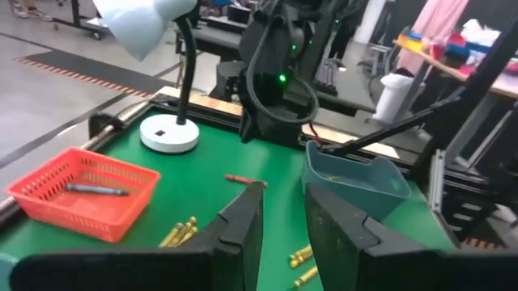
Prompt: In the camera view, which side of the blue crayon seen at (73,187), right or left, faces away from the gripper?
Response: left

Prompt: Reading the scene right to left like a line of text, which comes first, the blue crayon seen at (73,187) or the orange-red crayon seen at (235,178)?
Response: the orange-red crayon

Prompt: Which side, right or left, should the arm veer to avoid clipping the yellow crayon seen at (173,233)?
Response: right

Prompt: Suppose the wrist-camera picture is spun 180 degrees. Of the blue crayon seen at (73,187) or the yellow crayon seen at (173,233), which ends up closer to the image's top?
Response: the yellow crayon

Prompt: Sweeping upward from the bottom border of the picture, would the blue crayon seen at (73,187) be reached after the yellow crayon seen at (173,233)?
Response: yes

